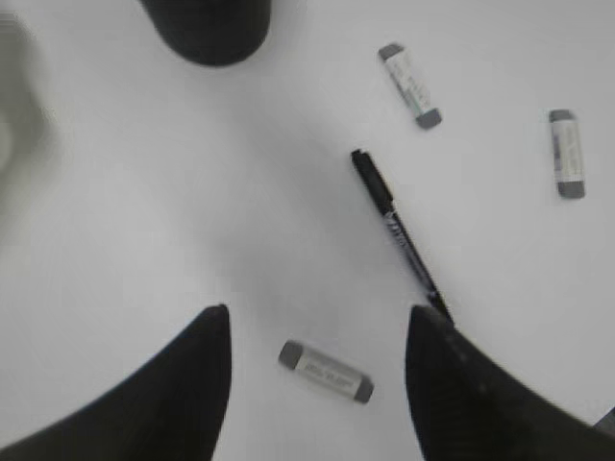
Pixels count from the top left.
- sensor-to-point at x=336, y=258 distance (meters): 0.323
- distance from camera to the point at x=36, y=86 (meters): 0.298
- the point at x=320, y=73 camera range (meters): 0.320
